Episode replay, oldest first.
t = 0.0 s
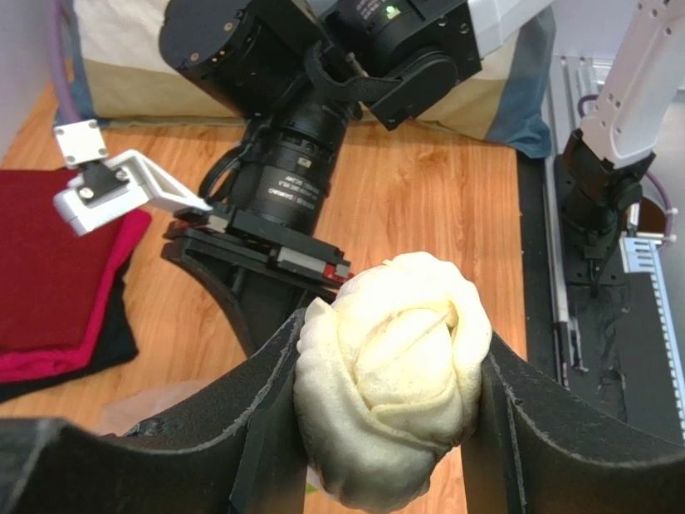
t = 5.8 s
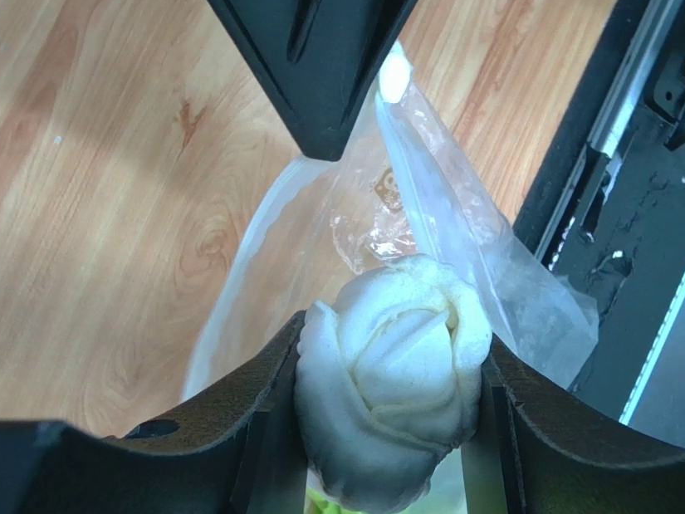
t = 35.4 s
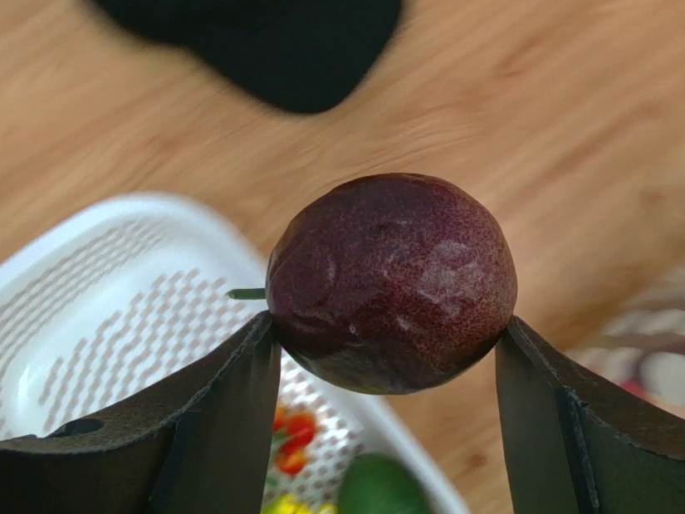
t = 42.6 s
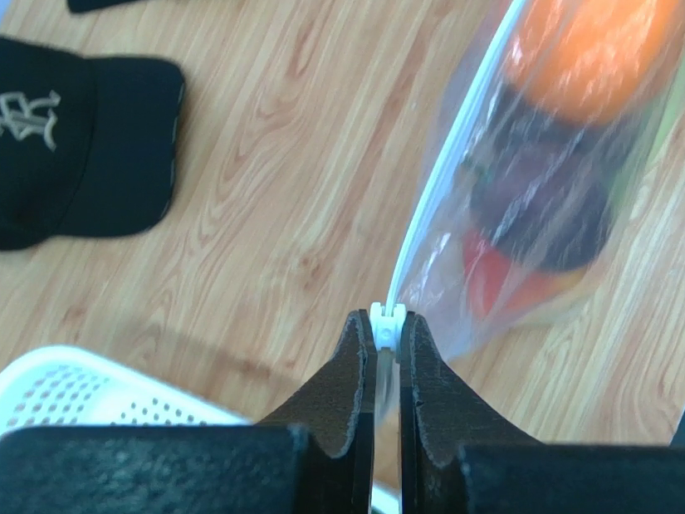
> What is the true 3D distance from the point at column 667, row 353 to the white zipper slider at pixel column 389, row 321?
27.8 centimeters
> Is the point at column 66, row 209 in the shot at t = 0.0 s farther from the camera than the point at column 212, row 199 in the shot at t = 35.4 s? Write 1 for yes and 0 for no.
0
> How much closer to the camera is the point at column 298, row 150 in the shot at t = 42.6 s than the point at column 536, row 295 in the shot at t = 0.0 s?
18.2 centimeters
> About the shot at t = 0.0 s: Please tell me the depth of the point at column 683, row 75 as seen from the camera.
43.7 centimeters
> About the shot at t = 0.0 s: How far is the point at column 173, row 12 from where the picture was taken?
28.2 centimeters
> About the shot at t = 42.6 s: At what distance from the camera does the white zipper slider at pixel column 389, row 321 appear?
13.3 centimeters
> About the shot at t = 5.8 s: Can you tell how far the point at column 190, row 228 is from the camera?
29.1 centimeters
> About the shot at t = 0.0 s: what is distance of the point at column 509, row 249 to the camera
64.9 centimeters
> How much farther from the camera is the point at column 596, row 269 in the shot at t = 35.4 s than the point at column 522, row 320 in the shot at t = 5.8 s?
8.6 centimeters
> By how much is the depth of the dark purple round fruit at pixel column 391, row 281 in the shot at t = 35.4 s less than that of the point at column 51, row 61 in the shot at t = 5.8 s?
14.2 centimeters
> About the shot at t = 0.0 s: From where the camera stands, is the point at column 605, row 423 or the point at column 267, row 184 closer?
The point at column 605, row 423
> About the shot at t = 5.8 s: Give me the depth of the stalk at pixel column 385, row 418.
10.4 centimeters
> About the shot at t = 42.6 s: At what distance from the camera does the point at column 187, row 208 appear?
46.8 centimeters
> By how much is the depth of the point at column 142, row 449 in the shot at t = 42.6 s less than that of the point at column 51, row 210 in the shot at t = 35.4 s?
39.9 centimeters
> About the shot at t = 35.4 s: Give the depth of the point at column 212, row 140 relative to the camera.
43.5 centimeters
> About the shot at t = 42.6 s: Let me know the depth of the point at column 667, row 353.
32.4 centimeters
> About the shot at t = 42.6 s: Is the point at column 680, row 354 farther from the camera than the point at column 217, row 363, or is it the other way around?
The point at column 217, row 363
